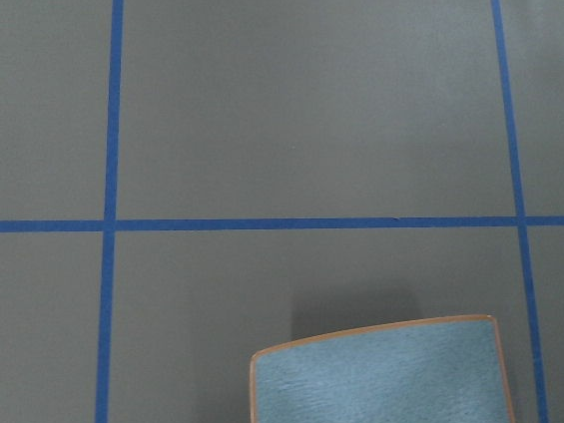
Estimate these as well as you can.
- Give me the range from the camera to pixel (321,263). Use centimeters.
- 43.6 cm
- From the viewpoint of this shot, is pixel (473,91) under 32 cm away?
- no
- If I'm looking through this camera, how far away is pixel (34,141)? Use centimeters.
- 42.0 cm
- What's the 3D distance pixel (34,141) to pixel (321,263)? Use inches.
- 11.2 in
